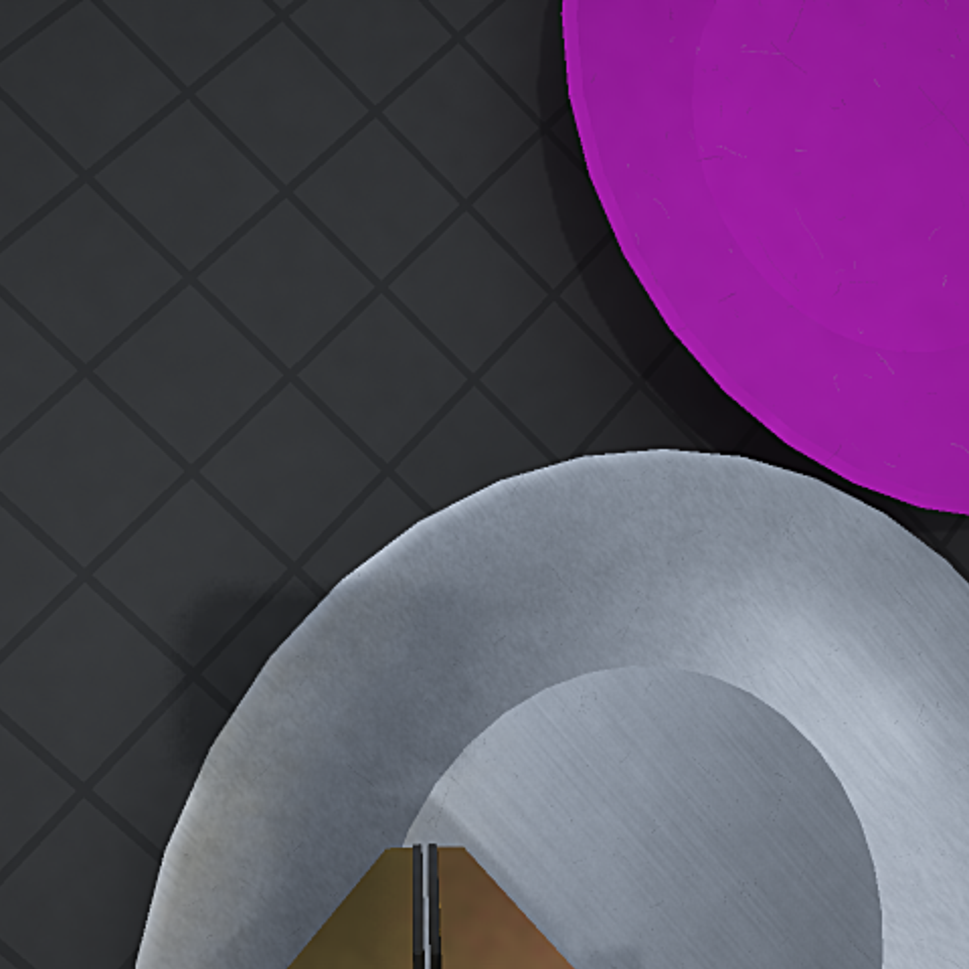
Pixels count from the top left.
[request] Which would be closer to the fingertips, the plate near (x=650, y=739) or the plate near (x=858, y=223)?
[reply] plate near (x=650, y=739)
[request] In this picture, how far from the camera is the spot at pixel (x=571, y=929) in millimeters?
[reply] 172
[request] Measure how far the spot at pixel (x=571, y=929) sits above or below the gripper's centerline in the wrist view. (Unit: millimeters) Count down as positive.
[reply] 52
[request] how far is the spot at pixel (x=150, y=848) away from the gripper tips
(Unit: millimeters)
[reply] 63
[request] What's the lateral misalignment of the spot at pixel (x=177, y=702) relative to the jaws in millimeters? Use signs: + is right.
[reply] -44
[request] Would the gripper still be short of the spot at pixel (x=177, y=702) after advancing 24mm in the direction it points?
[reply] Yep.
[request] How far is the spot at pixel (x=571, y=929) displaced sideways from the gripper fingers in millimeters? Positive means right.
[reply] 28
